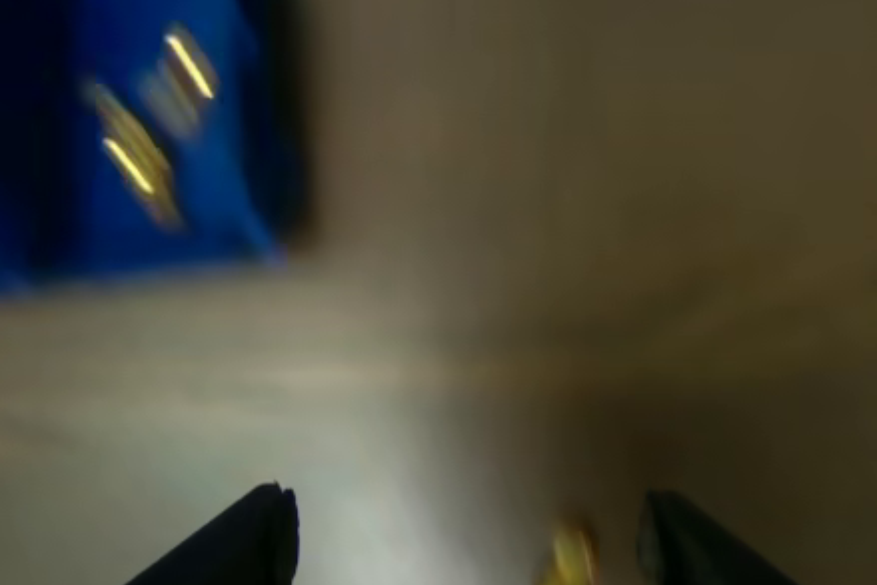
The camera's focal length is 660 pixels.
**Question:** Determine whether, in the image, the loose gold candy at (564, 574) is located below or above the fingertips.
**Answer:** below

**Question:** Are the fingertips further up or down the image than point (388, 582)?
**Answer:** up

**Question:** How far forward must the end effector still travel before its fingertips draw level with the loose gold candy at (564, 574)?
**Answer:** 0.093 m

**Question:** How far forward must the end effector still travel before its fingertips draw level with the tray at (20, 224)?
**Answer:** 0.135 m

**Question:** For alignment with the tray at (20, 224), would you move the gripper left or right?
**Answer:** left

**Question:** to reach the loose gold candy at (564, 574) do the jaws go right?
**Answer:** yes

